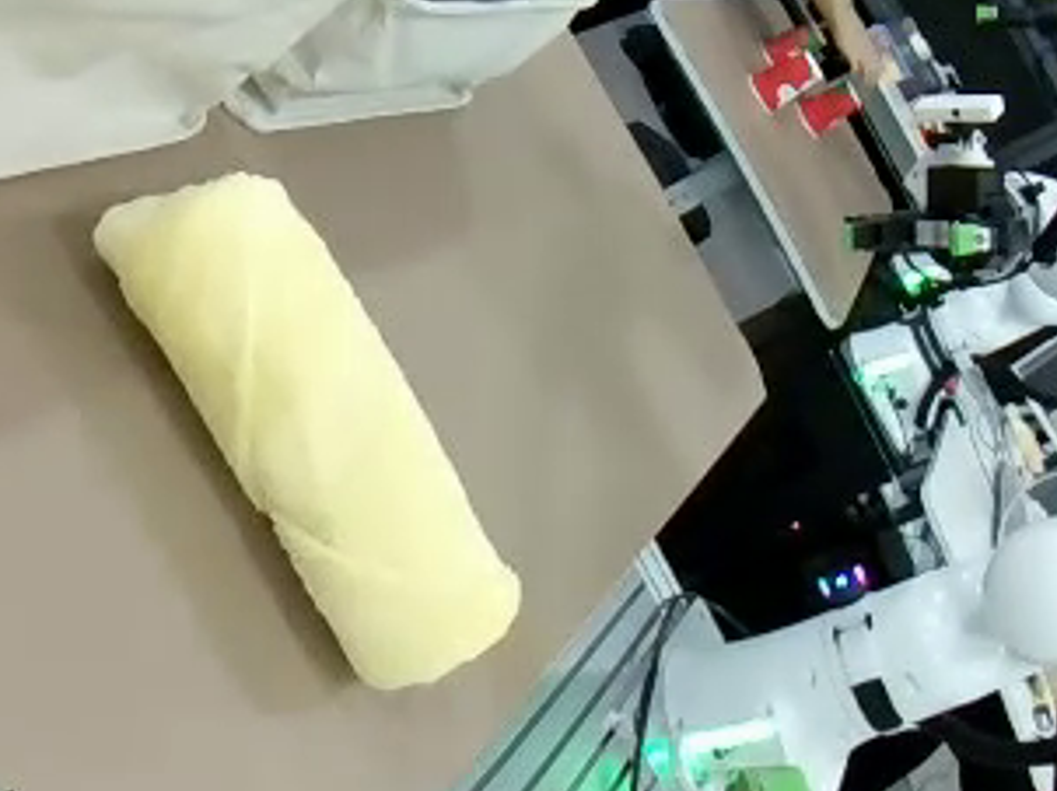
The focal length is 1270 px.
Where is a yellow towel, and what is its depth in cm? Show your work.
Location: (295, 383)
Opposite edges: (178, 193), (464, 662)
Apparent size = sqrt((464 - 178)^2 + (662 - 193)^2) = 549 px
True size: about 21.3 cm
Distance = focal length * true size / apparent size = 1270 * 21.3 / 549 = 49.3 cm
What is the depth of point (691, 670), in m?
1.03
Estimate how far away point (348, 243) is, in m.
0.67
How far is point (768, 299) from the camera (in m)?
1.99
